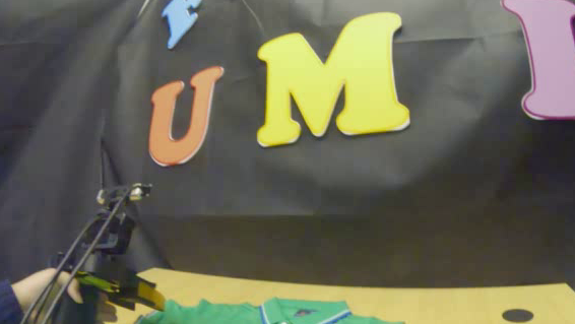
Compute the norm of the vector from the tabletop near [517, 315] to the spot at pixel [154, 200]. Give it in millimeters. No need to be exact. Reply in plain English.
The distance separating the tabletop near [517, 315] and the spot at pixel [154, 200] is roughly 974 mm.
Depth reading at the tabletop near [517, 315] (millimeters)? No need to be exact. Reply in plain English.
From the lens, the tabletop near [517, 315] is about 355 mm away.
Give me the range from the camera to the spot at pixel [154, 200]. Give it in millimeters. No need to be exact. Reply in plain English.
The distance between the lens and the spot at pixel [154, 200] is 938 mm.
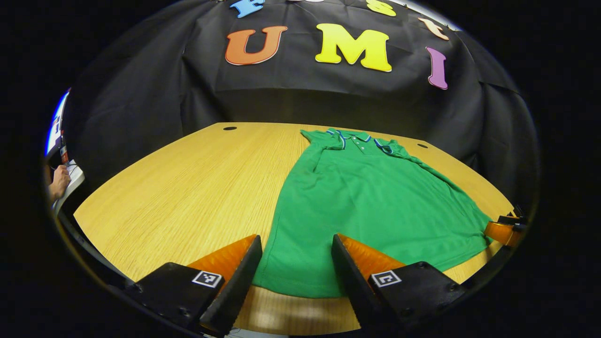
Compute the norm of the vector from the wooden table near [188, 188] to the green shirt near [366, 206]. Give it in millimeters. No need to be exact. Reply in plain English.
The distance separating the wooden table near [188, 188] and the green shirt near [366, 206] is roughly 282 mm.
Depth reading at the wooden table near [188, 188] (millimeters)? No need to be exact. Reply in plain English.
From the lens, the wooden table near [188, 188] is about 199 mm away.
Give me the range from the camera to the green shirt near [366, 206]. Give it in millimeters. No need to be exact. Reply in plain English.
The distance between the lens and the green shirt near [366, 206] is 193 mm.
